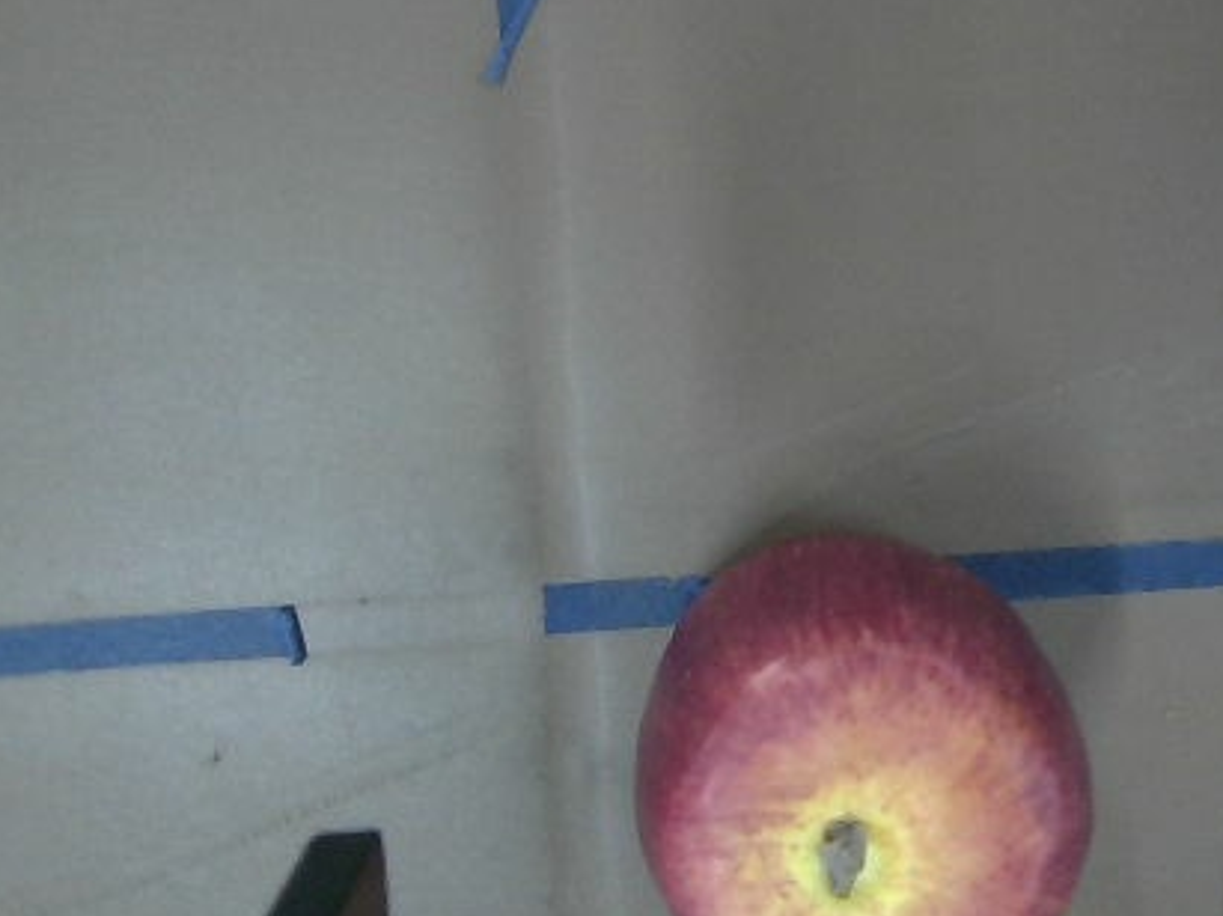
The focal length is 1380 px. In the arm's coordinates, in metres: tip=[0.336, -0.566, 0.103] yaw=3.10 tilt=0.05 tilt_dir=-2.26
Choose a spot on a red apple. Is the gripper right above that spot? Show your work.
Red apple: at (864, 816)
Going straight down, the gripper lands at: (767, 717)
Error right in the picture ≈ 0.014 m
Error up in the picture ≈ -0.015 m
Picture right, in the arm's axes = (cos(yaw), sin(yaw)) = (cos(3.10), sin(3.10)) = (-0.999, 0.042)
Picture up, in the arm's axes = (-sin(yaw), cos(yaw)) = (-0.042, -0.999)
Move = error right * picture right + error up * picture up = 0.014 * (-0.999, 0.042) + (-0.015) * (-0.042, -0.999) = (-0.013, 0.016) m
New position = tip + move = (0.336, -0.566) + (-0.013, 0.016) = (0.323, -0.550) m
Distance to move = sqrt((-0.013)^2 + 0.016^2) = 0.021 m
Lined up (within 0.02 m)? 0.021 >= 0.02, so no
